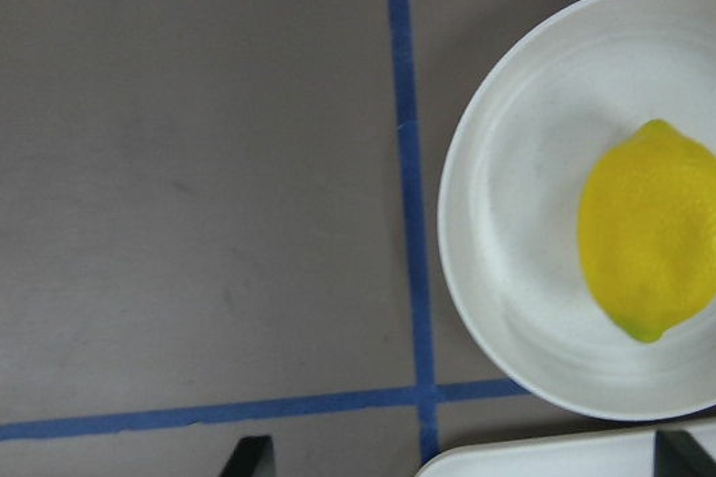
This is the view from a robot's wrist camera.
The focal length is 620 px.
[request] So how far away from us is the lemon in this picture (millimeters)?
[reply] approximately 247 millimetres
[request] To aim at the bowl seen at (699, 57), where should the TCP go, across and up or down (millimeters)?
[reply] right: 119 millimetres / up: 118 millimetres
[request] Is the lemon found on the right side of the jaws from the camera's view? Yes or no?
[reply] yes
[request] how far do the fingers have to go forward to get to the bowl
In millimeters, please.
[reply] approximately 140 millimetres
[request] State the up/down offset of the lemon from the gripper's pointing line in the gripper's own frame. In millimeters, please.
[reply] up: 52 millimetres
